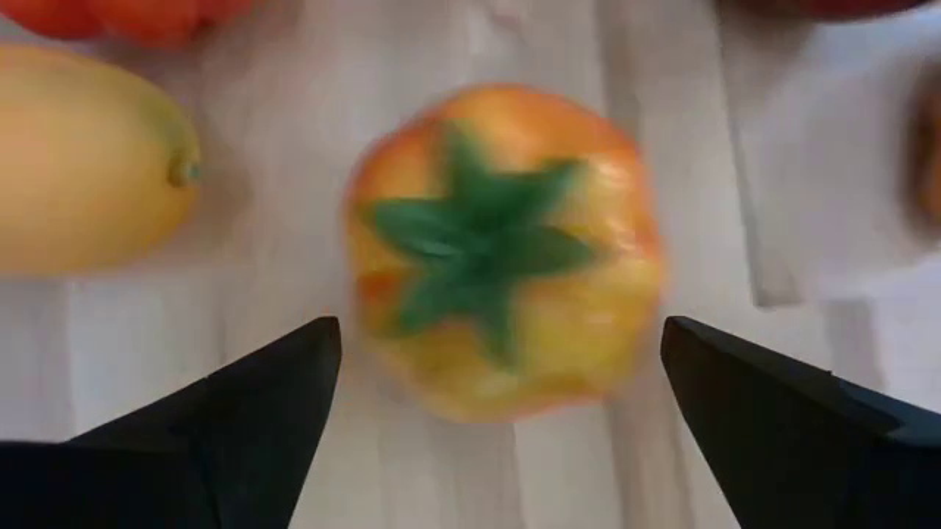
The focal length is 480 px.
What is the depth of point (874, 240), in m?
0.166
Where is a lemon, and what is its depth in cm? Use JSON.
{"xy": [88, 162], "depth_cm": 10.3}
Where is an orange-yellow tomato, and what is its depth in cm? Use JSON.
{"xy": [499, 250], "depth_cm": 9.0}
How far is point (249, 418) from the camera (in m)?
0.069
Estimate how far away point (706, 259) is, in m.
0.161
